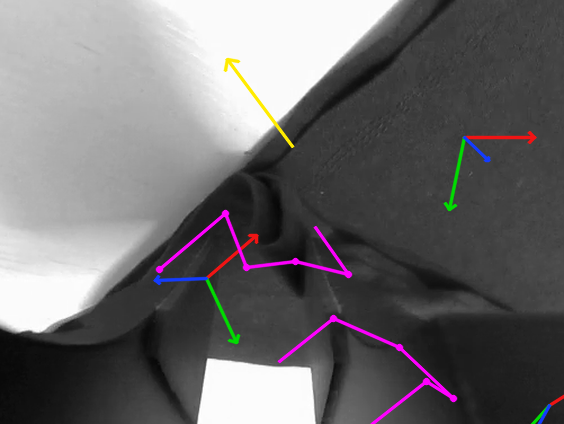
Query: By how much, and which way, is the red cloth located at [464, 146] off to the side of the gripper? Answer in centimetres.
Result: 7.7 to the right
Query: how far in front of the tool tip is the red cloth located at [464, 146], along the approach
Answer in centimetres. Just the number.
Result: 3.9
